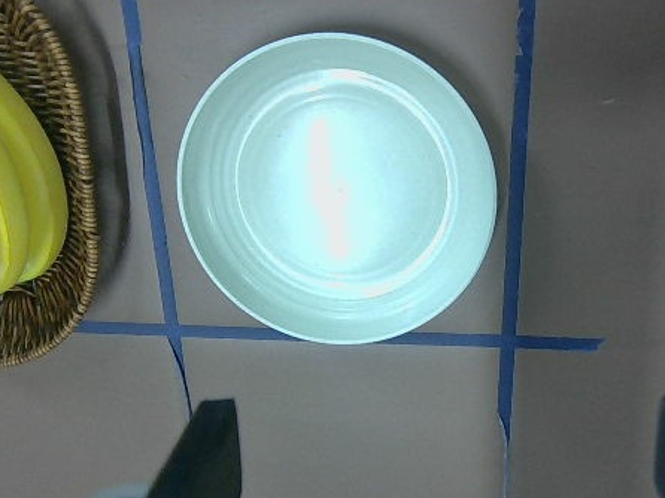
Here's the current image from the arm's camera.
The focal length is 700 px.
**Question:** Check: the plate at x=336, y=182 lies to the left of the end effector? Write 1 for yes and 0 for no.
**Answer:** 1

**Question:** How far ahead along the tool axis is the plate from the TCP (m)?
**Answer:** Approximately 0.289 metres.

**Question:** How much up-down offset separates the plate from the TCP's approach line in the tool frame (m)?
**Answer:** 0.018 metres up.

